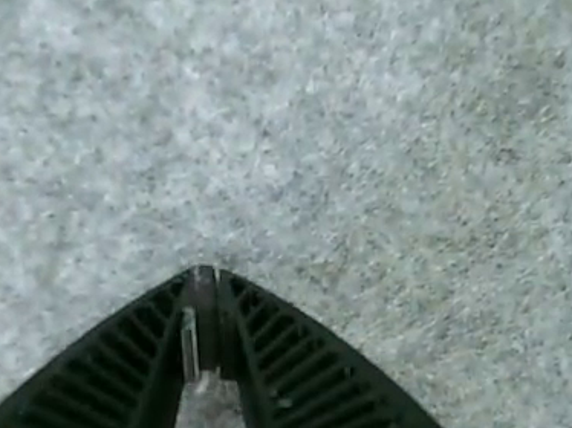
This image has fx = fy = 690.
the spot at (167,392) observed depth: 10.6 cm
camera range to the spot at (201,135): 12.0 cm
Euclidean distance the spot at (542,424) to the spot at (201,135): 9.8 cm
